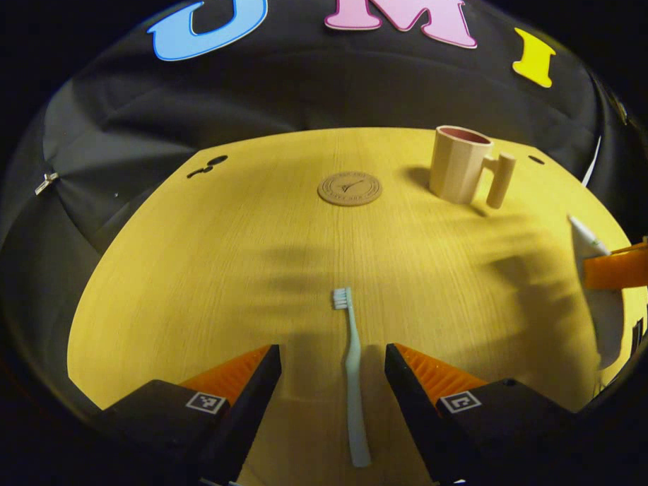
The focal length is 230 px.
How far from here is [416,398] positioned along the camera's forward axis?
0.074 meters

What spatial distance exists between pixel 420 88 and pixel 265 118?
41.2cm

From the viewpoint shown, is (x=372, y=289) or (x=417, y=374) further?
(x=372, y=289)

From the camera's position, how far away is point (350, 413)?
0.387 ft

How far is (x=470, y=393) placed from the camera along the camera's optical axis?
2.34 inches

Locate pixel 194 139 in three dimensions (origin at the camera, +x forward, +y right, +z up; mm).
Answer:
(534, -393, 356)

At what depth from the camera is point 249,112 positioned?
485 mm

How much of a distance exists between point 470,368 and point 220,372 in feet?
0.595

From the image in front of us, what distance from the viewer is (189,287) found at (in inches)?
8.71

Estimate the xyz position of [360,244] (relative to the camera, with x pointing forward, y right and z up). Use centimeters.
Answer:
(24.8, 4.1, -0.1)

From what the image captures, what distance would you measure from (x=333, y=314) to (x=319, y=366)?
0.179 feet

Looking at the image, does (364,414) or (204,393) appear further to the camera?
(364,414)

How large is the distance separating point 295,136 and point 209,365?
591 mm

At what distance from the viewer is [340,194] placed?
0.318 metres

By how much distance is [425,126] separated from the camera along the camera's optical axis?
496 mm

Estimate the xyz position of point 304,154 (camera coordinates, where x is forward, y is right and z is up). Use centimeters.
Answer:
(44.4, -4.2, 21.3)

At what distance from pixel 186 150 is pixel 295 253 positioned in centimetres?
61.3

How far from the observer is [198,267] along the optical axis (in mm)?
243

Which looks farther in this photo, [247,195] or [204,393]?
[247,195]

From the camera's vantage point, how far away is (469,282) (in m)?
0.186

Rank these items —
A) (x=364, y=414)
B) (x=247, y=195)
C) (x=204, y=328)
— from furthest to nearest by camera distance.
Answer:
(x=247, y=195), (x=204, y=328), (x=364, y=414)

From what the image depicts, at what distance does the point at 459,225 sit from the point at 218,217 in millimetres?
334

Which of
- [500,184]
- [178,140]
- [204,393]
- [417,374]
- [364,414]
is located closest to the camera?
[204,393]
